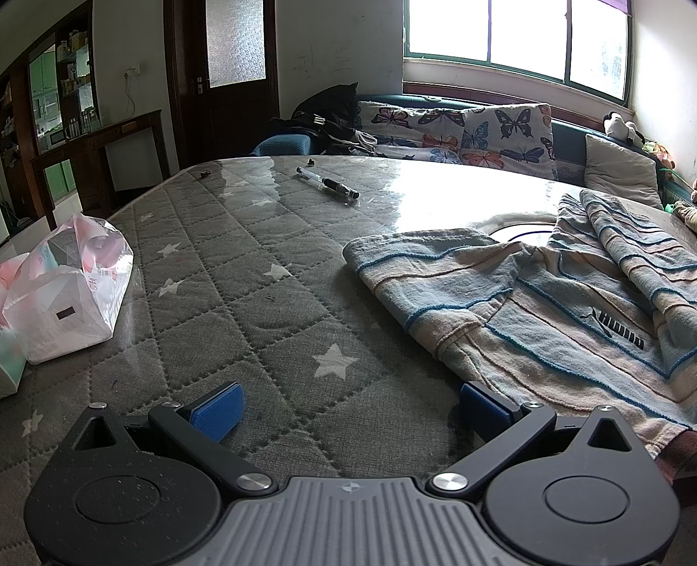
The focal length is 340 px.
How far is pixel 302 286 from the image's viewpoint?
0.763 ft

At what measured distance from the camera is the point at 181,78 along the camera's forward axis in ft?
6.344

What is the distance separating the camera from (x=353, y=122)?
172.0cm

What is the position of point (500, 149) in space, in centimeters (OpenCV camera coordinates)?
(83.0, -74.8, 161.4)

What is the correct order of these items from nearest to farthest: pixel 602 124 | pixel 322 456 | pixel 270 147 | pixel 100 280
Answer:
pixel 322 456 → pixel 100 280 → pixel 270 147 → pixel 602 124

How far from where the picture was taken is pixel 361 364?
0.566ft

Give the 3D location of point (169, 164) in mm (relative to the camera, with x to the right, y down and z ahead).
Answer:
(-1394, -947, 2234)

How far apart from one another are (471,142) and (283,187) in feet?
5.163

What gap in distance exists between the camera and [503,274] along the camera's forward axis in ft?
0.732

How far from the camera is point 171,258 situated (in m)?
0.273

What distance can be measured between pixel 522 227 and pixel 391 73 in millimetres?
1865

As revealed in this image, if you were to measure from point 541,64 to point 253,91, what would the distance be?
7.486 feet

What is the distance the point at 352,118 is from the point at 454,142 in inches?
22.79

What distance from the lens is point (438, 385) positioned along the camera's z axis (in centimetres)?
15.8

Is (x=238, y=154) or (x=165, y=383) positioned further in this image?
(x=238, y=154)

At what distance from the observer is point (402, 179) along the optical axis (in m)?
0.436

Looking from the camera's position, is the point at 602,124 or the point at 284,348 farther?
the point at 602,124
